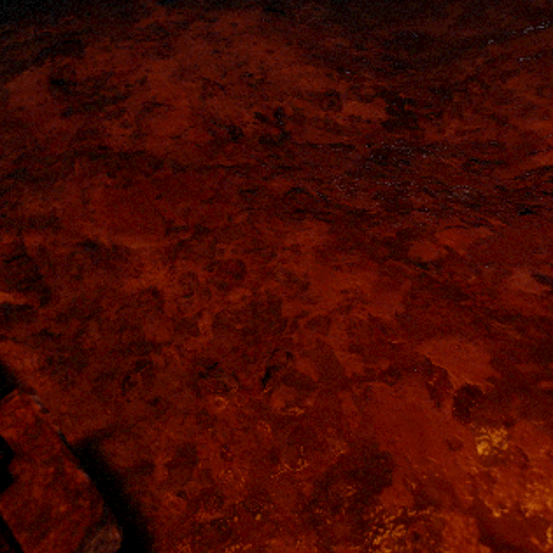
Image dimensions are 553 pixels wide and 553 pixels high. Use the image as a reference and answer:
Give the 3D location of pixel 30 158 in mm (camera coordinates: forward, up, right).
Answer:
(1684, 376, -778)

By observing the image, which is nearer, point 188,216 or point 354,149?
point 188,216

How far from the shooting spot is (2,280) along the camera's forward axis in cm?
135

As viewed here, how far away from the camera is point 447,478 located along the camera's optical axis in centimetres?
88

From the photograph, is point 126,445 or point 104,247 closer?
point 126,445

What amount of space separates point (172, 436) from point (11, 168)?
1.11 metres

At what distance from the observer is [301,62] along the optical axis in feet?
6.28

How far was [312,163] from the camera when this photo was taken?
5.02 ft

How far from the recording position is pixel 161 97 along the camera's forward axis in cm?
175

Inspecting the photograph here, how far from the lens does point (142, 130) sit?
5.43ft

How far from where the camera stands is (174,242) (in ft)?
4.55

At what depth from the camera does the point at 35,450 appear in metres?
0.69

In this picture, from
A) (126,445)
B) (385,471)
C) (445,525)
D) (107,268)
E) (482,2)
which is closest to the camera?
(445,525)

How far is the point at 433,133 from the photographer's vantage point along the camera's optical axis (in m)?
1.64

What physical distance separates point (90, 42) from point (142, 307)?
1252mm

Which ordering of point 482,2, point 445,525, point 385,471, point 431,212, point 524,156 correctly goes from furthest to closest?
point 482,2
point 524,156
point 431,212
point 385,471
point 445,525

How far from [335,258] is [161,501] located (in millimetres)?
582

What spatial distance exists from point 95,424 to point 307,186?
76cm

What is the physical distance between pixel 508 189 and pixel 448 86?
53 cm

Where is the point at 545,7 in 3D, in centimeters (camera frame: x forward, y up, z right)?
(173, 84, 83)

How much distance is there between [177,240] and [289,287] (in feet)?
1.15

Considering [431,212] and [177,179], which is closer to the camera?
[431,212]

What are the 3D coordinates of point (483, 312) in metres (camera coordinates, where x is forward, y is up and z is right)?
(1.05, -0.06, 0.37)
